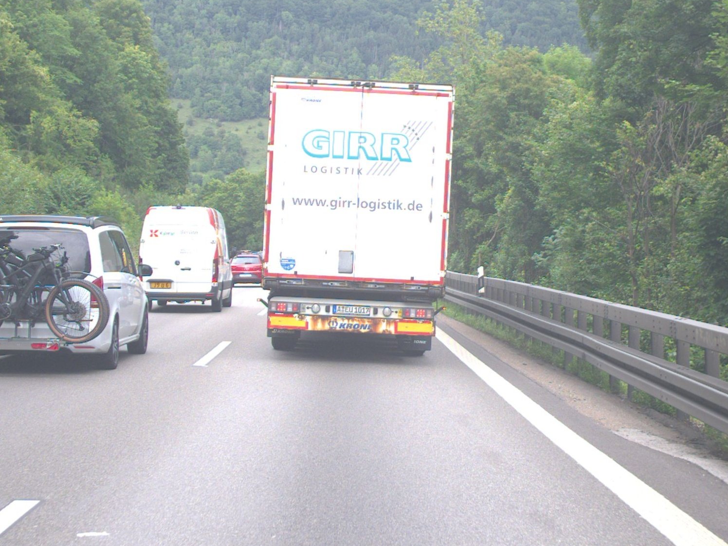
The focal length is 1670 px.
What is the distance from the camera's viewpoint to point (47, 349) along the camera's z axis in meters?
18.2

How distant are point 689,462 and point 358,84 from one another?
34.5 ft

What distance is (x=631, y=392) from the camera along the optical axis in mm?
20067

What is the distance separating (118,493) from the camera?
1026 cm

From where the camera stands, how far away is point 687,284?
131 feet

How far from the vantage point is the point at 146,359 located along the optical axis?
22.6 m

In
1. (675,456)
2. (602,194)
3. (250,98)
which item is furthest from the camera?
(602,194)

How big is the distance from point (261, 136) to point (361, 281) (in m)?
2.34

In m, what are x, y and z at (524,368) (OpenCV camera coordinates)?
(2.30, 1.35, 23.85)

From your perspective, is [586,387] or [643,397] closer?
[643,397]

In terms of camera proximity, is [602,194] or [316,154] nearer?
[316,154]

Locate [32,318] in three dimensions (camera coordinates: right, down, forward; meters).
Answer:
(-3.68, 0.51, 18.52)

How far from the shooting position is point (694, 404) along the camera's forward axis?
14306 millimetres

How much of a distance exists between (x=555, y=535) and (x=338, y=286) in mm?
13591

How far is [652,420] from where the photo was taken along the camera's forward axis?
16.6 meters

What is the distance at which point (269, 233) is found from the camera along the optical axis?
880 inches

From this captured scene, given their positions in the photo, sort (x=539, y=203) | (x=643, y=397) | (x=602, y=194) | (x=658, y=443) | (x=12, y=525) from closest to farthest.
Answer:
(x=12, y=525)
(x=658, y=443)
(x=643, y=397)
(x=602, y=194)
(x=539, y=203)

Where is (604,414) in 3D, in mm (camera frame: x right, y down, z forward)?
(2477, 1451, 17163)

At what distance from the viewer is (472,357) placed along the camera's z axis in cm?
2597

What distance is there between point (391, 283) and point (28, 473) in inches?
452

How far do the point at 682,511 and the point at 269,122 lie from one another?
12.9 metres

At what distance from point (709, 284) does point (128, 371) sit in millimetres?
17744

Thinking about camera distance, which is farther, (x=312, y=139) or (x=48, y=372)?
(x=312, y=139)
